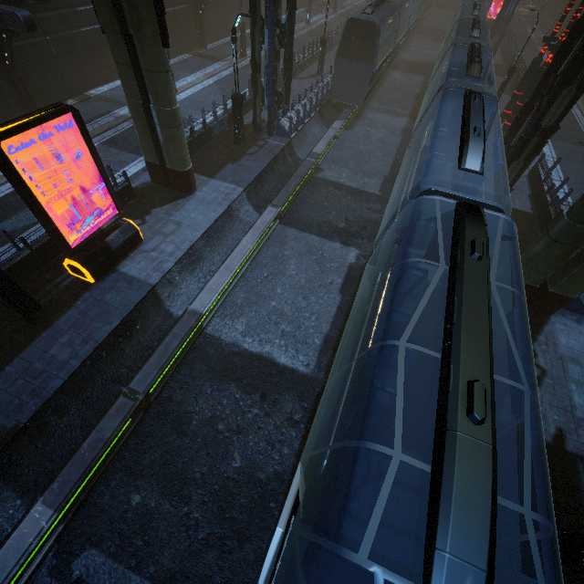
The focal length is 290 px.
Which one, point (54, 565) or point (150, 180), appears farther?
point (150, 180)

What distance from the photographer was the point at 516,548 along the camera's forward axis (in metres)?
6.62

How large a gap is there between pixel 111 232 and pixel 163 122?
4729mm

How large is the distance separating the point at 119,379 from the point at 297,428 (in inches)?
226

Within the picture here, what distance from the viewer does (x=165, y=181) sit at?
13406 mm

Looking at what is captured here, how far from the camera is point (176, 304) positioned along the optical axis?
1093 cm

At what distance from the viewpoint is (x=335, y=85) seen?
21297mm

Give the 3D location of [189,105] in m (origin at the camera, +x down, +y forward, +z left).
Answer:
(-12.71, 19.89, 6.99)

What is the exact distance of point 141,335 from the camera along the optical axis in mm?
9914

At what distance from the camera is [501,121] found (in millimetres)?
21828

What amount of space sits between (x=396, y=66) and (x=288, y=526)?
140 feet

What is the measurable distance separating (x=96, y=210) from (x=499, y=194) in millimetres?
19269

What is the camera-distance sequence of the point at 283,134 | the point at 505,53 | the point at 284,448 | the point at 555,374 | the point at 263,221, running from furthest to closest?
the point at 505,53
the point at 283,134
the point at 263,221
the point at 555,374
the point at 284,448

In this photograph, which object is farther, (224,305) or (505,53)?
(505,53)

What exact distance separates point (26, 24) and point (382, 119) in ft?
72.4

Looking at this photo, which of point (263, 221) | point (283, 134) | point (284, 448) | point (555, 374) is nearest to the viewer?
point (284, 448)

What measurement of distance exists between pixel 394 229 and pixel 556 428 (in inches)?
289

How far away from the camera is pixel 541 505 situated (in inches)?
282

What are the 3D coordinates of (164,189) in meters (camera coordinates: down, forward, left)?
(-4.88, 13.89, 6.06)

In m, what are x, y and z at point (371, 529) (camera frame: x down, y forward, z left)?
(2.29, 2.81, -0.77)

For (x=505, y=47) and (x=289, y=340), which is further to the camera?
(x=505, y=47)

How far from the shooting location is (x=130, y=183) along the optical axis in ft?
42.2

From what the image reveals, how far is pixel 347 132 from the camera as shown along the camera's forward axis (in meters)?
21.6
